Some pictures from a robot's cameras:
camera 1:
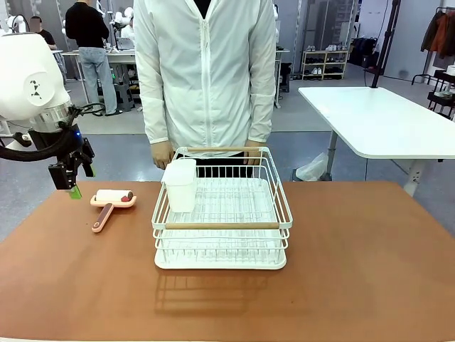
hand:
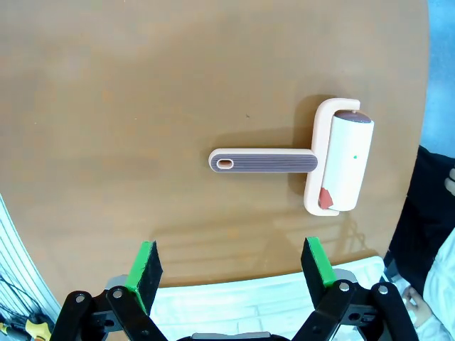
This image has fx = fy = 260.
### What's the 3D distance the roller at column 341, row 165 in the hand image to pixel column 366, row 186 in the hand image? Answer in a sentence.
The 3D distance between the roller at column 341, row 165 in the hand image and pixel column 366, row 186 in the hand image comes to 99 millimeters.

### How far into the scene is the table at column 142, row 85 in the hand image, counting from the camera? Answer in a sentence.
Looking through the camera, the table at column 142, row 85 in the hand image is about 235 millimeters away.

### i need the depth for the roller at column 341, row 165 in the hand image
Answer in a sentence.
The camera sees the roller at column 341, row 165 in the hand image at a depth of 253 millimeters.

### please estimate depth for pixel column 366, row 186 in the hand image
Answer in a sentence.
The estimated depth of pixel column 366, row 186 in the hand image from the camera is 318 millimeters.

